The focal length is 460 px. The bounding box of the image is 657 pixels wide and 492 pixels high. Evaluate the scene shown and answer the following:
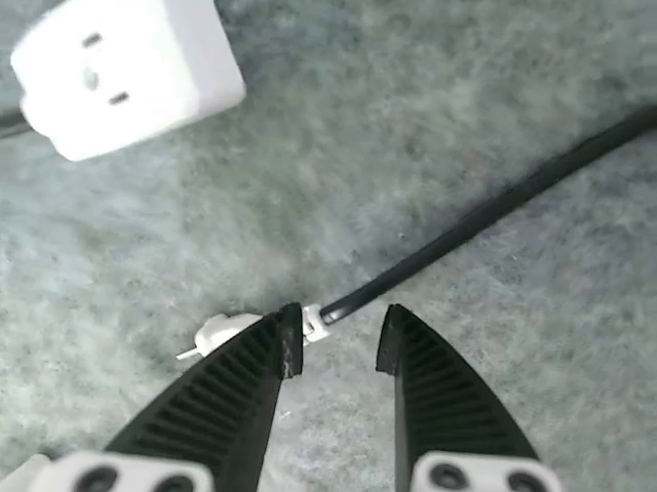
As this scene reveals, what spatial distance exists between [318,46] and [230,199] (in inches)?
1.97

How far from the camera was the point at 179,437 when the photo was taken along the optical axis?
83 mm

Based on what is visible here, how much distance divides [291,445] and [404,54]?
136mm

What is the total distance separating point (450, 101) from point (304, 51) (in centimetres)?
4.0

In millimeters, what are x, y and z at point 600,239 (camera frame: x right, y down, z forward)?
(74, 0, 125)

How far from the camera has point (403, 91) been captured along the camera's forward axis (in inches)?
4.76

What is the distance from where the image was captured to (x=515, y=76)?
0.115 meters

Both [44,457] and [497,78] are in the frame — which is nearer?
[497,78]

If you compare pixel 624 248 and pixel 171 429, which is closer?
pixel 171 429

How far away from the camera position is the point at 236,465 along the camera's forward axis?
0.261 ft

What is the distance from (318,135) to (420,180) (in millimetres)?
31

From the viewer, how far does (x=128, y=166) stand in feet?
0.465

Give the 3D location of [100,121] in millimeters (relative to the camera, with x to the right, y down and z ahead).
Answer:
(-54, -29, 114)

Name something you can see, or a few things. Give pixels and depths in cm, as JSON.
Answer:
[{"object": "white outlet socket", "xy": [123, 71], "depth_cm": 10.5}, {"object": "grey desk", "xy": [493, 63], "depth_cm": 11.5}, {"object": "two-prong plug", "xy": [221, 330], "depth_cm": 15.4}]

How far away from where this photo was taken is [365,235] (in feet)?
0.448

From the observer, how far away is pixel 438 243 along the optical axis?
132 mm

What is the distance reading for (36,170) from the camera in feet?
0.485
